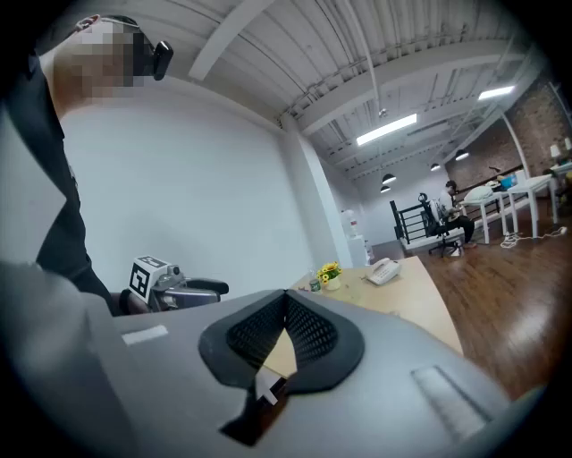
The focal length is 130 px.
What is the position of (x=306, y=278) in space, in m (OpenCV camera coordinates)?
(0.175, 0.493, 1.212)

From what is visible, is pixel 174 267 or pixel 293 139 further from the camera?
pixel 293 139

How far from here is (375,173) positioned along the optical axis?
4914 millimetres

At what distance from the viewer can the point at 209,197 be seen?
822 millimetres

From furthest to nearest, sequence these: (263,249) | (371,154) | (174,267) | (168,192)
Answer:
1. (371,154)
2. (263,249)
3. (168,192)
4. (174,267)

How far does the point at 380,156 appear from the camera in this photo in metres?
3.88

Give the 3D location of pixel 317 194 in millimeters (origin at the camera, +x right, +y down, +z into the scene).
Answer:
(360, -376, 1563)

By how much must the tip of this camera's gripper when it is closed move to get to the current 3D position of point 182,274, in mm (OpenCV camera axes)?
(-226, 54, 141)

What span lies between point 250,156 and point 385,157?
499.0 cm

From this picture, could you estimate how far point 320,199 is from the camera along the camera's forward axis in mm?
1553

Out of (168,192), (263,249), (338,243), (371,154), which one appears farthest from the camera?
(371,154)

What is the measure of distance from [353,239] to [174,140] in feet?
7.87

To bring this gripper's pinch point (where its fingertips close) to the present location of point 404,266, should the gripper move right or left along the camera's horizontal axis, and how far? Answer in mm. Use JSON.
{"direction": "right", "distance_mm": 816}

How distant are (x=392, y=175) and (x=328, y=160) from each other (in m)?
2.36

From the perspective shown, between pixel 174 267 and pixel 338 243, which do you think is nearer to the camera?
pixel 174 267

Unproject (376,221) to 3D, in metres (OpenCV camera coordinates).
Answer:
(3.723, -0.196, 5.046)

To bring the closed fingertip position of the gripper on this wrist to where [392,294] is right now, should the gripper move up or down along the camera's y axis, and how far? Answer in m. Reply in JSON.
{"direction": "down", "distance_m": 0.294}

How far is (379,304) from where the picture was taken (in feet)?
1.70

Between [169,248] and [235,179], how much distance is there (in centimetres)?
69.6

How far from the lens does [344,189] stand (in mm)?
3962

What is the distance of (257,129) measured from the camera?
4.708 feet

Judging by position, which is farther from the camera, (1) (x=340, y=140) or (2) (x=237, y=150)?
(1) (x=340, y=140)

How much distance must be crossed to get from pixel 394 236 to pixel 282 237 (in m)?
5.62

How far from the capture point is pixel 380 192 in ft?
16.02

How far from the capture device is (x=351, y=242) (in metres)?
2.02

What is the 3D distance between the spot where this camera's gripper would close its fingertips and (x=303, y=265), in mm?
1331

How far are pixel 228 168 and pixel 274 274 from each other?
3.080 ft
